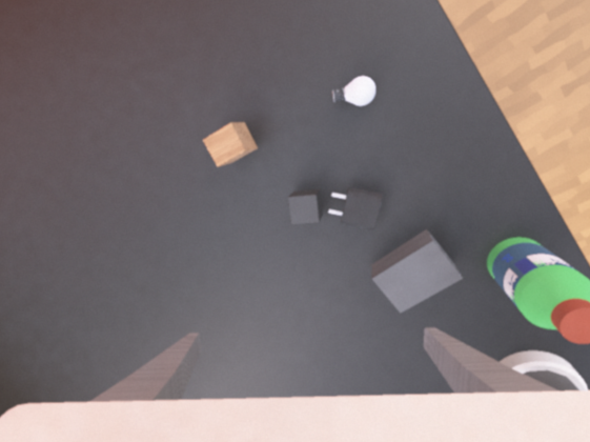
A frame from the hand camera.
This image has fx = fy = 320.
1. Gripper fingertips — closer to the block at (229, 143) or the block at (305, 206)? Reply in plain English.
It would be the block at (305, 206).
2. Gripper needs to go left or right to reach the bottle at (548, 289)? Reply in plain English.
Right, judging by the image.
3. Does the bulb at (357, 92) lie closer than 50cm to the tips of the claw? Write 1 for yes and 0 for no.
1
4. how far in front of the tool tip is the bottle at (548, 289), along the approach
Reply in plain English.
10.3cm ahead.
